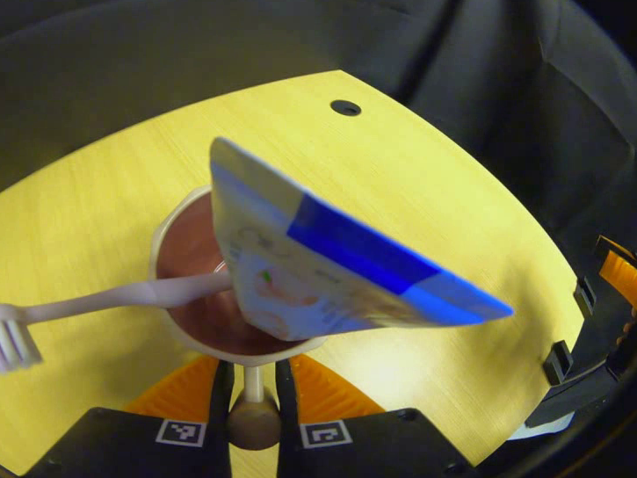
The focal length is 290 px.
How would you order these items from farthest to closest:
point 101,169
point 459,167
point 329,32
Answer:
point 459,167 > point 329,32 > point 101,169

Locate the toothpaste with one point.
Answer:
[329,264]

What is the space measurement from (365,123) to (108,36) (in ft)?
1.278

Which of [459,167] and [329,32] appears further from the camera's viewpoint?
[459,167]

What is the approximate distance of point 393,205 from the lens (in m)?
0.344

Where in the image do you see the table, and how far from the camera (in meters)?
(65, 202), 0.234 meters

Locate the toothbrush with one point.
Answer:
(47, 316)

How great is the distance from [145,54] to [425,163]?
1.374 ft

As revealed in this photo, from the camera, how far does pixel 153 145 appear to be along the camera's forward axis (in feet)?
1.002

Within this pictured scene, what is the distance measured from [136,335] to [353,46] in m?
0.584

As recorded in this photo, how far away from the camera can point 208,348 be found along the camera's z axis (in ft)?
0.272

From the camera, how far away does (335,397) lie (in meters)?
0.086

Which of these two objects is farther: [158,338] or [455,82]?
[455,82]

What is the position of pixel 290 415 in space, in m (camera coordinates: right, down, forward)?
(-0.005, 0.064, 0.074)

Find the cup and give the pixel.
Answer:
(196, 265)

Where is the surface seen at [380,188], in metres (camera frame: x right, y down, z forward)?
(0.083, -0.072, 0.353)

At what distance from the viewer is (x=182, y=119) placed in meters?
0.337

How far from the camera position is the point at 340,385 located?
0.096 meters

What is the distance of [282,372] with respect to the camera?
0.345 ft

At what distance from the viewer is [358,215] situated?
0.323 metres

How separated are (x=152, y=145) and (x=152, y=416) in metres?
0.362
